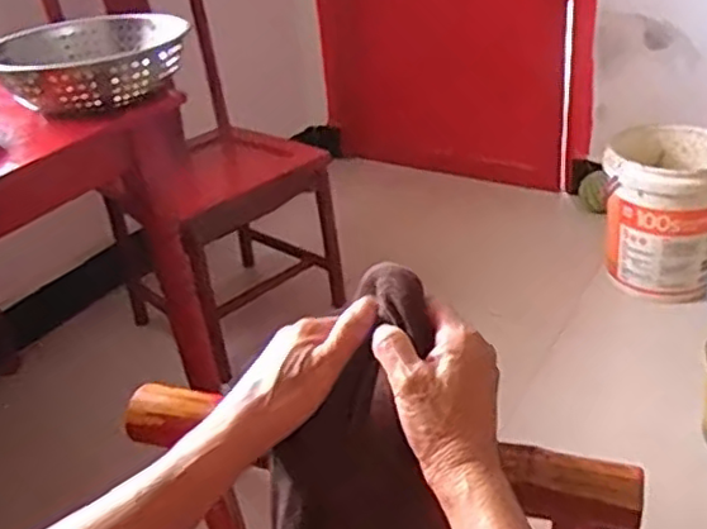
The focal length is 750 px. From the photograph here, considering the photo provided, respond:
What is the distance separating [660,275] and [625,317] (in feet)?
0.496

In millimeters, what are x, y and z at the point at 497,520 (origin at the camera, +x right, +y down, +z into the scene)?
(75, 133, 391)

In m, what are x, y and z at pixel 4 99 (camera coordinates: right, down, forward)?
(-0.535, -0.255, 1.169)

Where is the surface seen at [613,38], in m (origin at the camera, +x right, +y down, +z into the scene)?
(0.757, -0.658, 2.107)

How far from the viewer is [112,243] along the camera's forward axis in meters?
2.169

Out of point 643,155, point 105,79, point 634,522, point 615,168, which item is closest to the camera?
point 634,522

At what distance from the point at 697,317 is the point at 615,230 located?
29.2cm

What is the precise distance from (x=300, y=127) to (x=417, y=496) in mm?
2487

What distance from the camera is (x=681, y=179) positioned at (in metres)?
1.699

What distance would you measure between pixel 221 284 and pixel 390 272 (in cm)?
183.2

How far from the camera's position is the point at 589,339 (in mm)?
1930

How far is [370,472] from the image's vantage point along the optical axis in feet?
1.588

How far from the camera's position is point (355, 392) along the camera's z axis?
0.484m

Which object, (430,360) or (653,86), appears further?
(653,86)

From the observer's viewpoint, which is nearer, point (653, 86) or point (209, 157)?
point (209, 157)

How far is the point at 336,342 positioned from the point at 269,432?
7.1 cm

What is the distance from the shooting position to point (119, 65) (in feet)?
3.467

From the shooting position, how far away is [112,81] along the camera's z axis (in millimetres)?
1068

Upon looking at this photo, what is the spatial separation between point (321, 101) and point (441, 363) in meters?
2.456

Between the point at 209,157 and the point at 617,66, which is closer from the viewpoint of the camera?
the point at 209,157

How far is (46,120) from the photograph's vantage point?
3.748 feet

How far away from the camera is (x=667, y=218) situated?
174.6 centimetres

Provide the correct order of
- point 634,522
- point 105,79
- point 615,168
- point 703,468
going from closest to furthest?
point 634,522 → point 105,79 → point 703,468 → point 615,168
